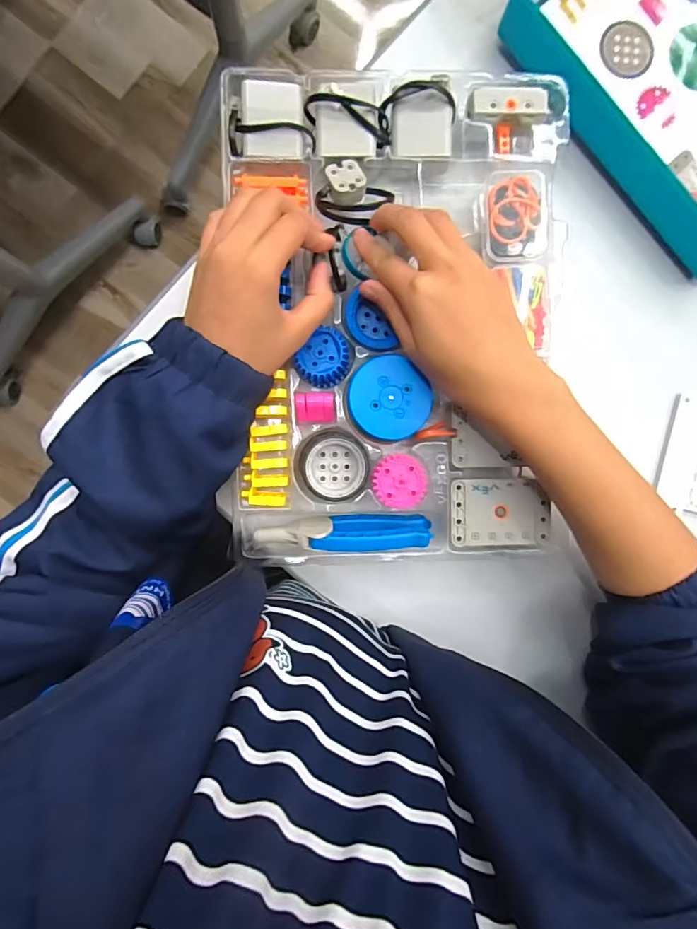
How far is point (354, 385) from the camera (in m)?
0.332
